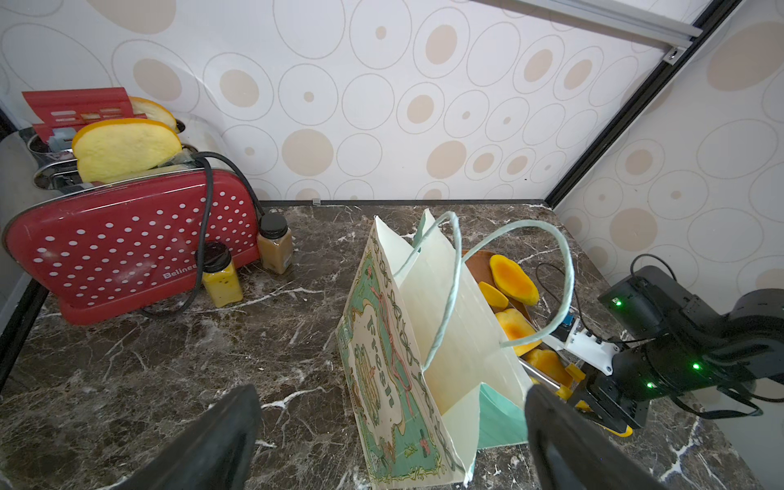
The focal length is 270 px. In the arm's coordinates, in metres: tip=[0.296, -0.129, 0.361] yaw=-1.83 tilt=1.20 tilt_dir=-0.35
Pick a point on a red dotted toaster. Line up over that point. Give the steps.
Red dotted toaster: at (104, 242)
Going straight down, the gripper lands at: (323, 472)
Gap right in the image ≈ -0.290 m
Gap up in the image ≈ 0.187 m
Image right, in the arm's axes = (cos(yaw), sin(yaw)) = (cos(-1.83), sin(-1.83)) = (-0.256, -0.967)
Image up, in the arm's axes = (-sin(yaw), cos(yaw)) = (0.967, -0.256)
Move = gap right · image right + gap up · image up = -0.290 · (-0.256, -0.967) + 0.187 · (0.967, -0.256) = (0.255, 0.233) m
Target = tip + move = (0.296, -0.129) + (0.255, 0.233) = (0.551, 0.104) m
Length of the move = √(0.255² + 0.233²) = 0.345 m
Lined up before the move (within 0.02 m)? 0.345 ≥ 0.02, so no
